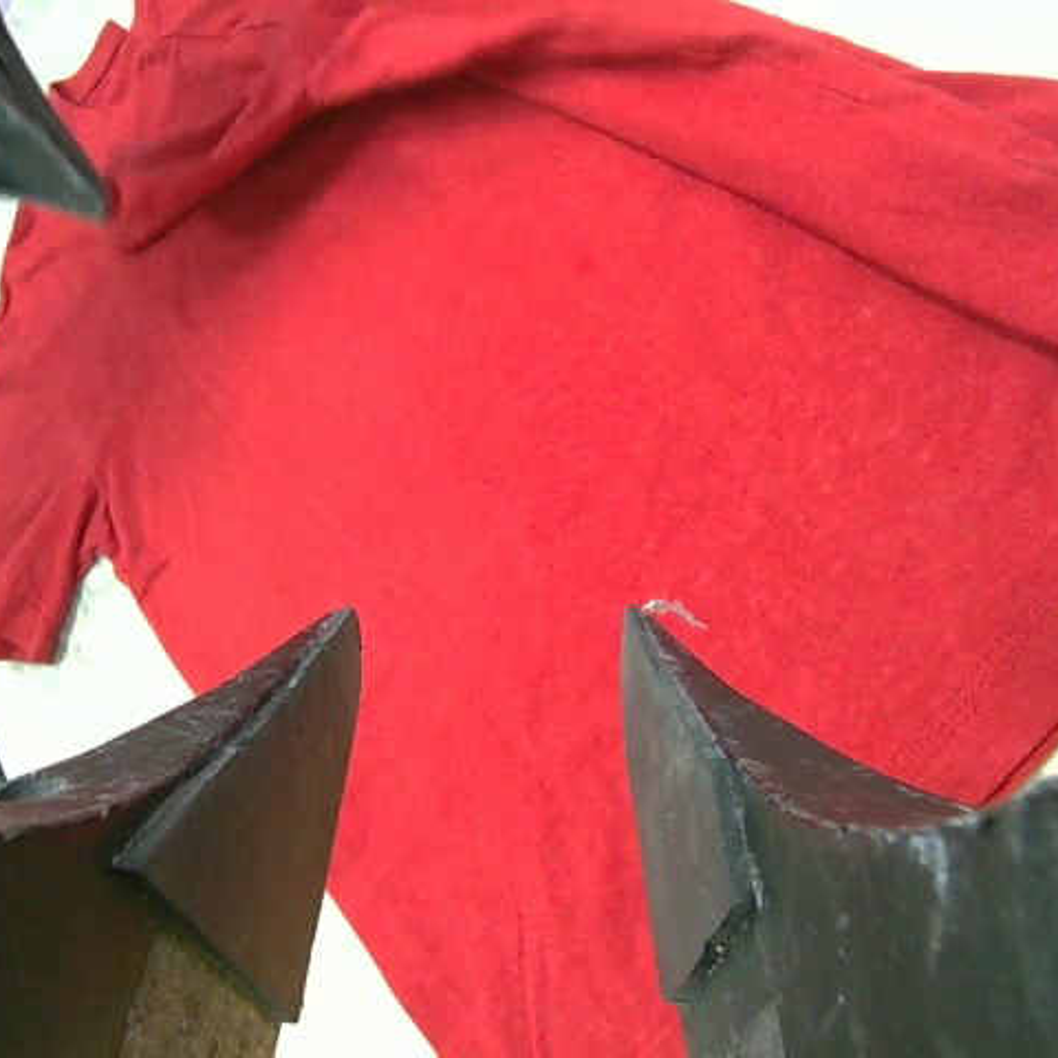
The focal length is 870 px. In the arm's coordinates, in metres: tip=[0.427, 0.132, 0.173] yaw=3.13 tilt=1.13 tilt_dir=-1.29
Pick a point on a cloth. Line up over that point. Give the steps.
Cloth: pixel (488, 325)
Spot straight below the gripper: (761, 651)
Gap right in the image ~ -0.107 m
Gap up in the image ~ 0.135 m
Image right, in the arm's axes = (cos(yaw), sin(yaw)) = (cos(3.13), sin(3.13)) = (-1.000, 0.012)
Image up, in the arm's axes = (-sin(yaw), cos(yaw)) = (-0.012, -1.000)
Move = gap right * image right + gap up * image up = -0.107 * (-1.000, 0.012) + 0.135 * (-0.012, -1.000) = (0.105, -0.136) m
Target = tip + move = (0.427, 0.132) + (0.105, -0.136) = (0.532, -0.004) m
Distance to move = sqrt(0.105**2 + (-0.136)**2) = 0.172 m
Lined up already (within 0.02 m)? 0.172 >= 0.02, so no
